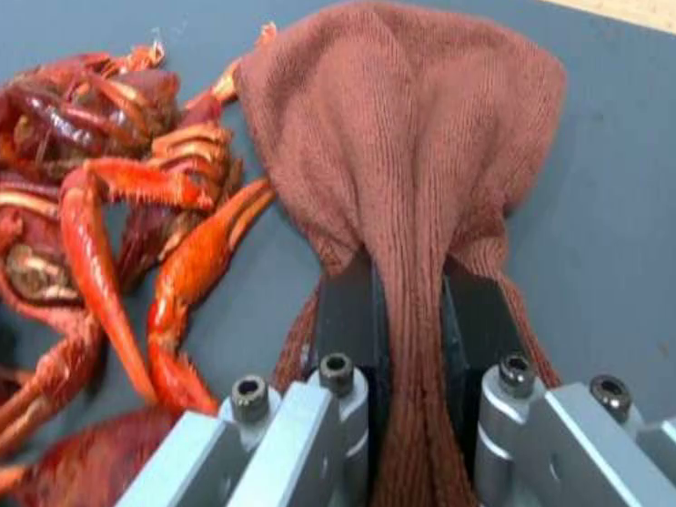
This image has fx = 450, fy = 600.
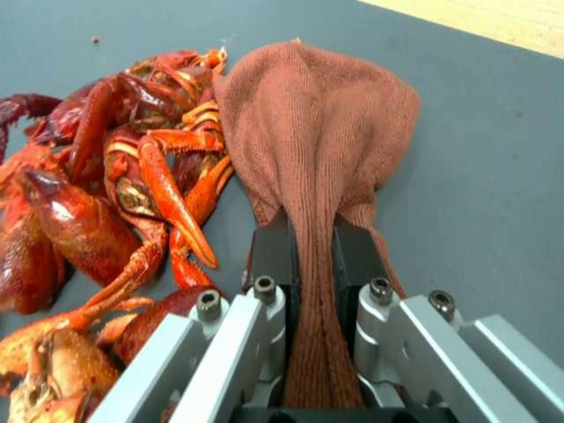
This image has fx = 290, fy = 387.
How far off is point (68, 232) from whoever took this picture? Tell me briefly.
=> Approximately 12.3 cm.
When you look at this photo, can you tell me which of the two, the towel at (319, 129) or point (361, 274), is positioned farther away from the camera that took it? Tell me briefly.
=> The towel at (319, 129) is farther.
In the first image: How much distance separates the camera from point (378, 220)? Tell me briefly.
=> The depth is 11.8 cm.
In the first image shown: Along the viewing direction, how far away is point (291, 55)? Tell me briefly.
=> Looks like 15.9 cm.
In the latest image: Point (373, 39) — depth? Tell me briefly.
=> Approximately 23.6 cm.
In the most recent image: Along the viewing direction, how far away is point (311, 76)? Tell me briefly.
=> It's 15.6 cm away.
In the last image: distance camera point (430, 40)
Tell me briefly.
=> Roughly 23.2 cm from the viewpoint.
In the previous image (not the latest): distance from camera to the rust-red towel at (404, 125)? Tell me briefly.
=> Depth: 13.4 cm.
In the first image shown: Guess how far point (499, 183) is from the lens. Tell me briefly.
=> That's 13.8 cm.
